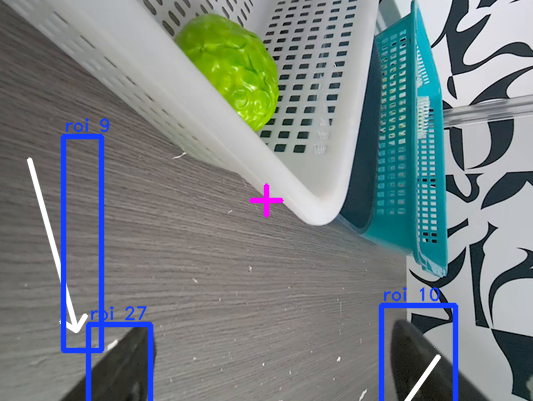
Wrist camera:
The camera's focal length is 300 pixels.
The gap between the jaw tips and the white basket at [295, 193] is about 0.057 m.
